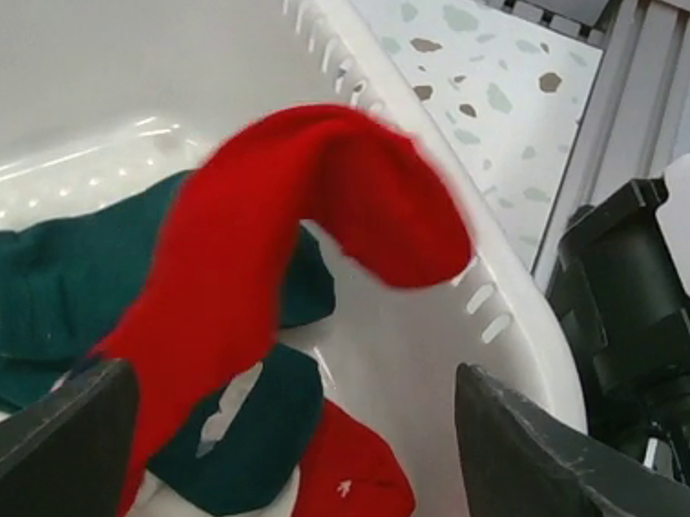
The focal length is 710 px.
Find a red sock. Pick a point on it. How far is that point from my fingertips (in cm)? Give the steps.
Where the fingertips would meet: pixel (293, 379), depth: about 14.8 cm
Red sock: pixel (355, 497), depth: about 32.7 cm
Forward = object depth - fingertip depth = 32.7 - 14.8 = 17.9 cm
Right of the fingertips: about 1.8 cm
Down from the fingertips: about 8.4 cm
Straight-line distance = sqrt(forward^2 + right^2 + down^2) = sqrt(17.9^2 + 1.8^2 + 8.4^2) = 19.9 cm
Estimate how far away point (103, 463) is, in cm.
12.5
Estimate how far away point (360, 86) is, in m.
0.282
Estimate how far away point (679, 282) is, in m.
0.246
